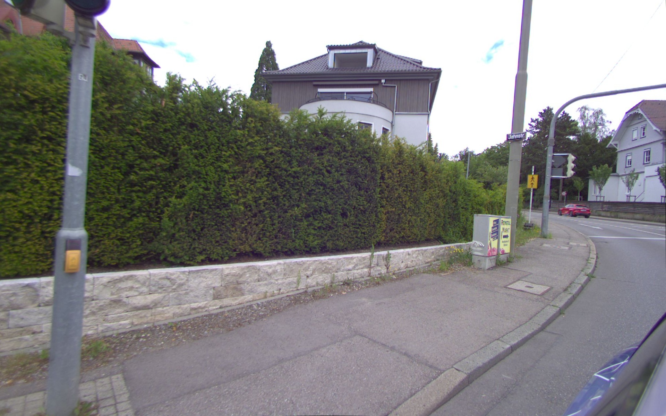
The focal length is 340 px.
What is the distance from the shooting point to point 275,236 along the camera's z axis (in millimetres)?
5157

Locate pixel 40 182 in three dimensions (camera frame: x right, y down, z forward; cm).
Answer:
(-280, -20, 335)

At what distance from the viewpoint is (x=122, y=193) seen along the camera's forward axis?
12.5 ft

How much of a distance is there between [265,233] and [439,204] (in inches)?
196

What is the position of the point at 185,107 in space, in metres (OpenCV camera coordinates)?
(-1.78, -1.16, 4.30)

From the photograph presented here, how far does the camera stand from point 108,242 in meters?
3.70

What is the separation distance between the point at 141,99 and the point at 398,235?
5127 millimetres

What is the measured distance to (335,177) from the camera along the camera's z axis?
19.4ft

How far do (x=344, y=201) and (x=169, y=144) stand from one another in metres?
3.06

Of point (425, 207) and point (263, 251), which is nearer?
point (263, 251)

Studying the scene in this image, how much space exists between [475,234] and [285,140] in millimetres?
4618

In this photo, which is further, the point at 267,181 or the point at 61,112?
the point at 267,181

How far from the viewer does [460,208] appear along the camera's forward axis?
30.2 ft

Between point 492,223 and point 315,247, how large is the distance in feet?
13.0

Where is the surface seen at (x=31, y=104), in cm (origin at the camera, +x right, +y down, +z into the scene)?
(-290, -93, 336)

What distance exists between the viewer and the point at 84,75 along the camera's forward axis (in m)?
2.09

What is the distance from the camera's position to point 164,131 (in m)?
4.11

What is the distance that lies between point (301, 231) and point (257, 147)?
4.65 feet

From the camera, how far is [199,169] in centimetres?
434

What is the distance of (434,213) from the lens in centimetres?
814

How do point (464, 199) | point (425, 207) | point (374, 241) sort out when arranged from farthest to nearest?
1. point (464, 199)
2. point (425, 207)
3. point (374, 241)

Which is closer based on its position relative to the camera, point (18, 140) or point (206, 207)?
point (18, 140)

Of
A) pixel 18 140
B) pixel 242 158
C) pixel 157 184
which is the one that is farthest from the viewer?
pixel 242 158
